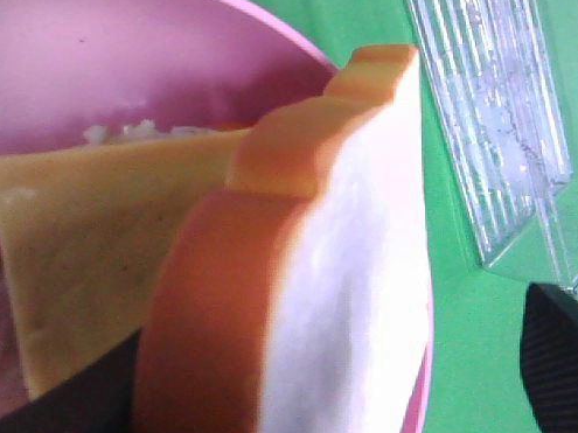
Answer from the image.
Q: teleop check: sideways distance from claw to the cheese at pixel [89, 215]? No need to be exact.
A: Left by 6 centimeters.
